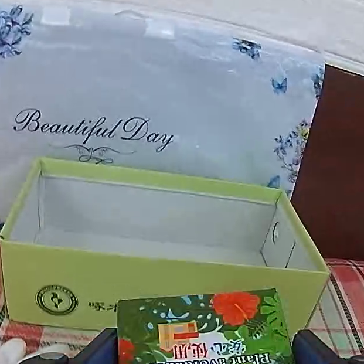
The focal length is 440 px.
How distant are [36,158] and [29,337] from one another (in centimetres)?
19.0

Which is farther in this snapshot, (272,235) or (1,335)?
(272,235)

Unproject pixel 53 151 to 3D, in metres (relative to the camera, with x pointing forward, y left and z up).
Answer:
(0.464, 0.141, 0.035)

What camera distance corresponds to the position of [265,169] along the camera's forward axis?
1.644 feet

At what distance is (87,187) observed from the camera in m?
0.471

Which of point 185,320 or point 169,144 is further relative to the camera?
point 169,144

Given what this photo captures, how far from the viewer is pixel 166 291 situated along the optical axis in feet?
1.141

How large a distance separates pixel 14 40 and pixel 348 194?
43.3cm

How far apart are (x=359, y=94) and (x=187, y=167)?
0.723ft

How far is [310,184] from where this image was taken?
1.701 feet

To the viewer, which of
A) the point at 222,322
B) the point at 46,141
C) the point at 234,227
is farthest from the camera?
the point at 234,227

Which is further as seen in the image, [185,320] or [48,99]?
[48,99]

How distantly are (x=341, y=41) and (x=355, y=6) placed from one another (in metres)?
0.048

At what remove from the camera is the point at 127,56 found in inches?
17.07

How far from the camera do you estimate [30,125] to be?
1.470 ft

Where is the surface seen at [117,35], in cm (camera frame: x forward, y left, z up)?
(42.4, 6.6, 15.0)

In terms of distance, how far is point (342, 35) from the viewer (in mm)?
469

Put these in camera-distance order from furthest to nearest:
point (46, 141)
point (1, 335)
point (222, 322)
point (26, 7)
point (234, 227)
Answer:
point (234, 227) > point (46, 141) > point (26, 7) > point (1, 335) > point (222, 322)

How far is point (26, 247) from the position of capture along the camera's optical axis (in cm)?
31.8

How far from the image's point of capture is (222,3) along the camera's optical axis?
443mm

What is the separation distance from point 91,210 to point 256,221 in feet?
0.625

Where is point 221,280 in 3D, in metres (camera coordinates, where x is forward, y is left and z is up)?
(0.346, -0.032, -0.080)

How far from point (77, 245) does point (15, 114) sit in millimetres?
159
